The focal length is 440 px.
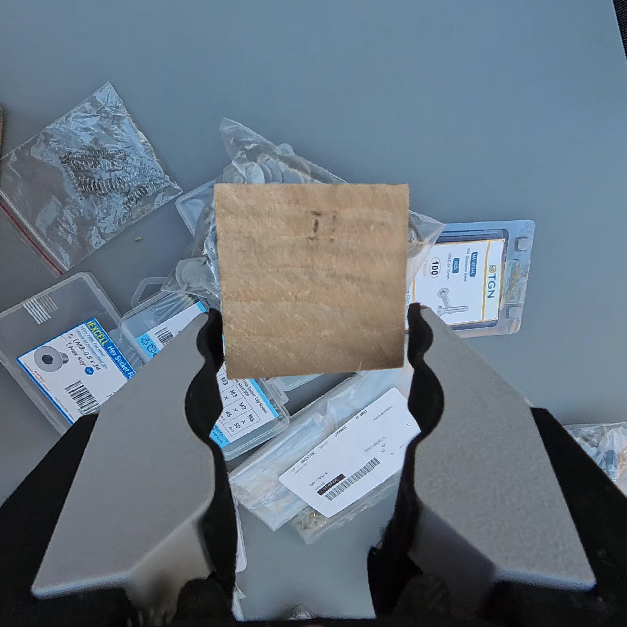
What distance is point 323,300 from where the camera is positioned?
120 mm

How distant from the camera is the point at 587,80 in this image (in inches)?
11.87

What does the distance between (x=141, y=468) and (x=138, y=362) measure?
24.7 cm

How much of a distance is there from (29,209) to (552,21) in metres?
0.35

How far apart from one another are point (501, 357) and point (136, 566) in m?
0.34

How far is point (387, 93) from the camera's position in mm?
289

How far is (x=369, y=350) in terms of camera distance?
12.3cm

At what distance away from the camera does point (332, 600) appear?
1.315 feet

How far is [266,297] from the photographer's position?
4.63 inches

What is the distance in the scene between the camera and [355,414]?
32.3 cm

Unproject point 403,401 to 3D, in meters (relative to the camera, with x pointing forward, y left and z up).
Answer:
(0.322, -0.067, -0.067)

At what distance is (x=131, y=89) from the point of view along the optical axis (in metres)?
0.27

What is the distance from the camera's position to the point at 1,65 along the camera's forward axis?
0.862ft

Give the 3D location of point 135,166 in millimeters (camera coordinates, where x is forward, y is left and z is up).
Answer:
(283, 110, 89)

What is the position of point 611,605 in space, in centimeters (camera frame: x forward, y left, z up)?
(5.5, -4.0, -3.9)
